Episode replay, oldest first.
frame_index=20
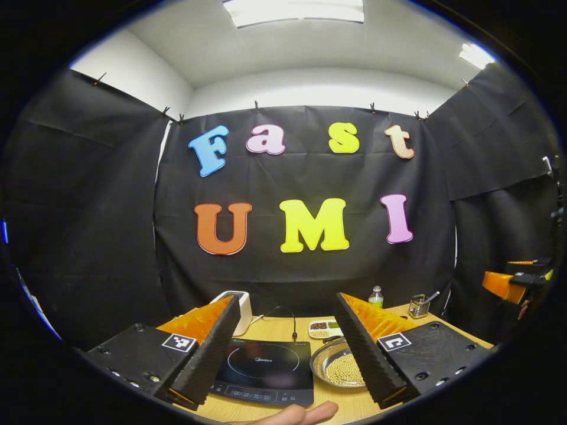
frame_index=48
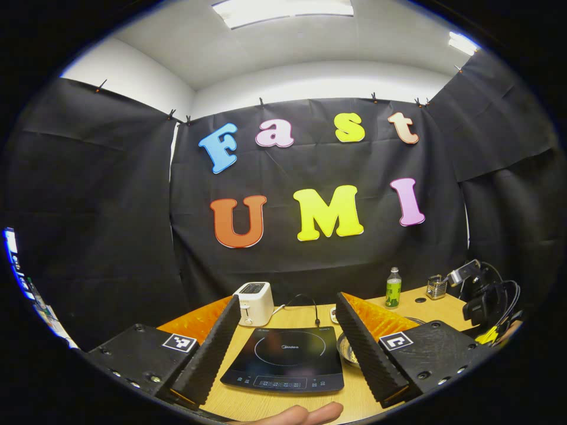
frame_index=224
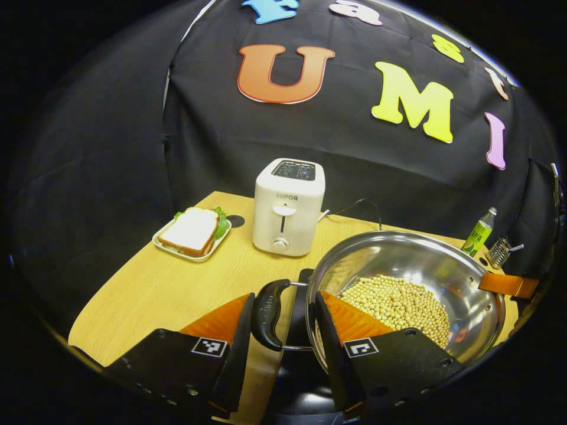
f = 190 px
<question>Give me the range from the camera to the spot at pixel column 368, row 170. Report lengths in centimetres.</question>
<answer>~53.0 centimeters</answer>
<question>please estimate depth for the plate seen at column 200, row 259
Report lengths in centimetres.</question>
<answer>~28.0 centimeters</answer>
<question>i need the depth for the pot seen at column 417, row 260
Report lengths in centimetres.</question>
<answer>~21.1 centimeters</answer>
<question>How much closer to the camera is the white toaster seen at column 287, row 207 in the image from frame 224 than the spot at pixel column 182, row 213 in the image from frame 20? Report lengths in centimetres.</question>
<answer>65.6 centimeters</answer>
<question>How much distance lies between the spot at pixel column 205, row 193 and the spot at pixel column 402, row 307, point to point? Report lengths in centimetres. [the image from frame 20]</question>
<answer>~119.1 centimeters</answer>
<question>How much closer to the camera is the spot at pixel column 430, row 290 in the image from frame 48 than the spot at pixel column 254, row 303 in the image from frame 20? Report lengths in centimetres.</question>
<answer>30.5 centimeters</answer>
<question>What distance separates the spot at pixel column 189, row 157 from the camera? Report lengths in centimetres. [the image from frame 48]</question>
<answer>~103.7 centimeters</answer>
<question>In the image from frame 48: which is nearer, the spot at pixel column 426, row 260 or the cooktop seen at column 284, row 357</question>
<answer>The cooktop seen at column 284, row 357</answer>
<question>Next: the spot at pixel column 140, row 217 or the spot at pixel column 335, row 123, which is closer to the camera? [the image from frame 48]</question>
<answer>The spot at pixel column 140, row 217</answer>
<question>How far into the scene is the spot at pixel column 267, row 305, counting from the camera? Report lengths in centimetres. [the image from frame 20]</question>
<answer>~82.4 centimeters</answer>
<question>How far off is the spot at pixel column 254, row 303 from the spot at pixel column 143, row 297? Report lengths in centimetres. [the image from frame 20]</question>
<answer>~59.8 centimeters</answer>
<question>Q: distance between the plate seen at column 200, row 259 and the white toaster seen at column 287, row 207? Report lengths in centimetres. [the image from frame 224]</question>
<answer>~17.1 centimeters</answer>
